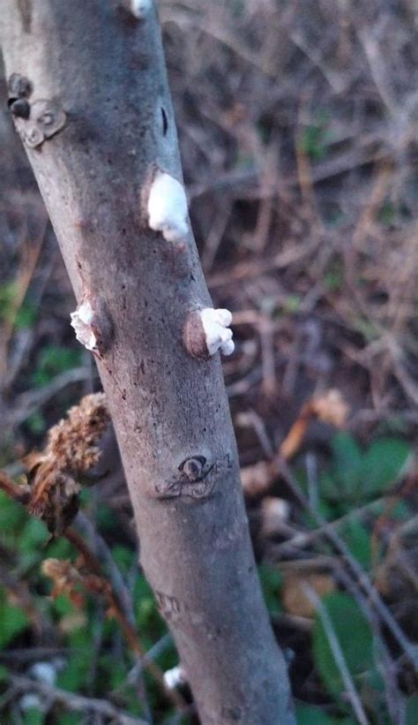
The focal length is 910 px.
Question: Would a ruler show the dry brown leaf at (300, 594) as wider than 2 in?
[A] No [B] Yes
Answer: [A]

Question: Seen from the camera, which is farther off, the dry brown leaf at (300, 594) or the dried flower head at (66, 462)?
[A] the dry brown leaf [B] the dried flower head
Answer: [A]

